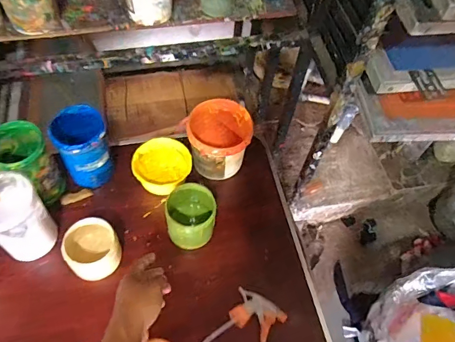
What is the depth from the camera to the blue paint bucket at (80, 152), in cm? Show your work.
Opposite edges: (65, 108), (106, 182)
Actual size across the line of sight ~ 16.7 cm
Apparent size = sqrt((106 - 65)**2 + (182 - 108)**2) = 85 px
Focal length ~ 390 px
Distance from the camera = focal length * actual size / apparent size = 390 * 16.7 / 85 = 76.6 cm
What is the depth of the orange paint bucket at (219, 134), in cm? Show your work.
Opposite edges: (219, 98), (219, 180)
Actual size across the line of sight ~ 16.9 cm
Apparent size = 180 - 98 = 82 px
Distance from the camera = focal length * actual size / apparent size = 390 * 16.9 / 82 = 80.4 cm
